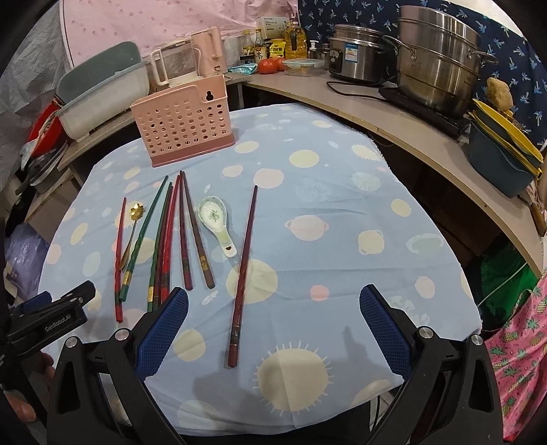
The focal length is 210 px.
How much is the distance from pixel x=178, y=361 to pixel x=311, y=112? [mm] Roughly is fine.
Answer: approx. 606 mm
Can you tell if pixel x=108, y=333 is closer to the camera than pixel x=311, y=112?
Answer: yes
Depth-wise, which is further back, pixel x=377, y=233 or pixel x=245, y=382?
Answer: pixel x=377, y=233
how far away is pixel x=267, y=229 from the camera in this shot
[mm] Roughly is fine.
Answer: approx. 260 mm
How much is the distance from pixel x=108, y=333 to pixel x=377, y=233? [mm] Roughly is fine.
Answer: approx. 358 mm
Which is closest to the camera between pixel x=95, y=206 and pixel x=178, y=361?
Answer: pixel x=178, y=361
